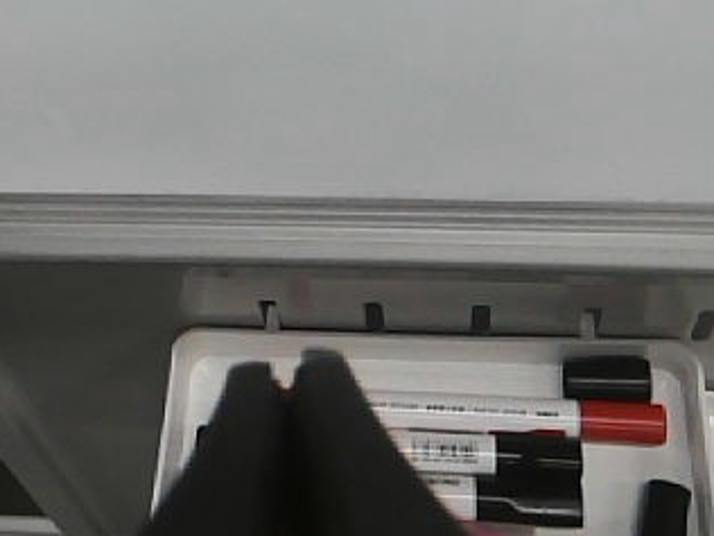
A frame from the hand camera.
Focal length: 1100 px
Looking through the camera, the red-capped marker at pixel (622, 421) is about 42 centimetres away.
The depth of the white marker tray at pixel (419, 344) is 43 centimetres.
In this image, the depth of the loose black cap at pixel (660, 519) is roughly 40 centimetres.
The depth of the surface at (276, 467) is 9 centimetres.
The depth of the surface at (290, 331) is 43 centimetres.
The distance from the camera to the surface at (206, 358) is 43 centimetres.
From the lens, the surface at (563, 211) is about 29 centimetres away.
